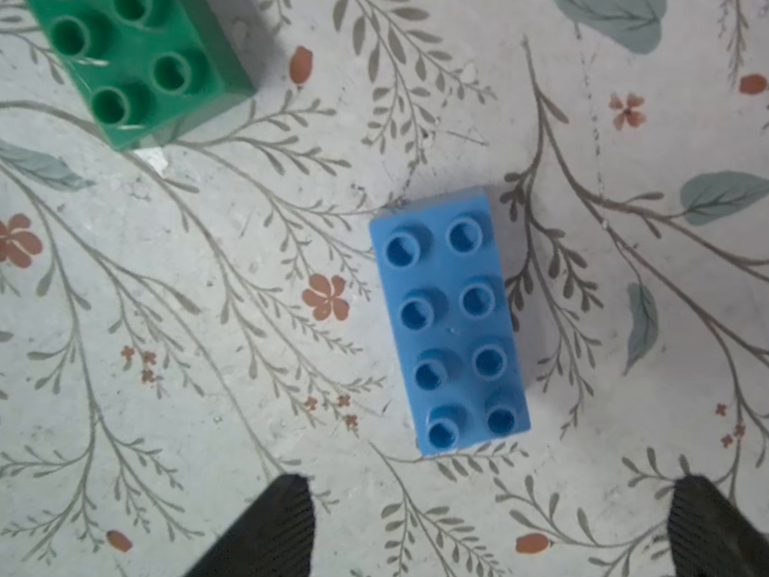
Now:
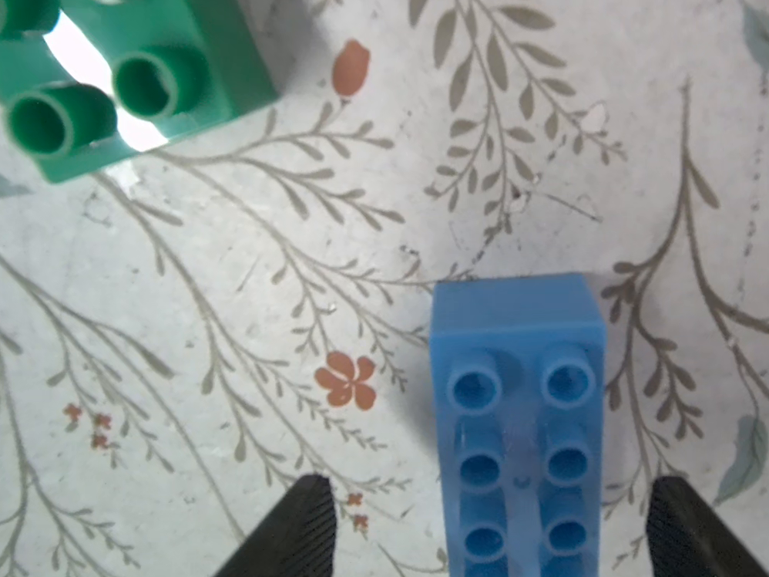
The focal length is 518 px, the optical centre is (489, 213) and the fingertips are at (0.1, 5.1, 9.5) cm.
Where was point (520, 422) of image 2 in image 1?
[438, 277]
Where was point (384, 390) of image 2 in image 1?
[355, 301]
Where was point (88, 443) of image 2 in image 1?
[140, 378]
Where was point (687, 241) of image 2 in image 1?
[553, 151]
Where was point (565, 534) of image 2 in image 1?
[487, 361]
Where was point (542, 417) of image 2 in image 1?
[451, 267]
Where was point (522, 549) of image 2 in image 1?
[462, 386]
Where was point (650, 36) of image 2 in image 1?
[494, 13]
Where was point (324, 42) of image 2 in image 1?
[281, 50]
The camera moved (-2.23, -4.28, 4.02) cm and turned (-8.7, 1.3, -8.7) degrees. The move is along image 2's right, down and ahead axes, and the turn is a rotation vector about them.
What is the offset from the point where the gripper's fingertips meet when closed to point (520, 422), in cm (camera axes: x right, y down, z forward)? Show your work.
In image 1: (438, 277)
Lens distortion: small
Corrected for the turn = (438, 277) rotated by (8.7, -1.3, 8.7) degrees = (423, 189)
Shift in y = 189 - 422 = -233 px
Pixels from centre = 189 - 213 = -24 px
Depth = (focal length * move down - pixels from centre * move ahead) / shift = (518 * (-4.28) - (-24) * 4.02) / (-233) = (-2217.04 - (-96.48)) / (-233) = -2120.56 / (-233) = 9.1 cm
Right of the camera: about 0.5 cm
Down from the camera: about 3.4 cm
Offset = (right, down, depth) - fingertips = (0.5, 3.4, 9.1) - (0.1, 5.1, 9.5) = (0.4, -1.7, -0.4) cm
Between the fingers? maybe
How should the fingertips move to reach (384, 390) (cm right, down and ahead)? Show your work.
In image 1: (355, 301)
Lens distortion: small
Corrected for the turn = (355, 301) rotated by (8.7, -1.3, 8.7) degrees = (338, 200)
Shift in y = 200 - 390 = -190 px
Pixels from centre = 200 - 213 = -13 px
Depth = (focal length * move down - pixels from centre * move ahead) / shift = (518 * (-4.28) - (-13) * 4.02) / (-190) = (-2217.04 - (-52.26)) / (-190) = -2164.78 / (-190) = 11.4 cm
Right of the camera: about -2.3 cm
Down from the camera: about 3.6 cm
Offset = (right, down, depth) - fingertips = (-2.3, 3.6, 11.4) - (0.1, 5.1, 9.5) = (-2.4, -1.5, 1.9) cm
Between the fingers? no
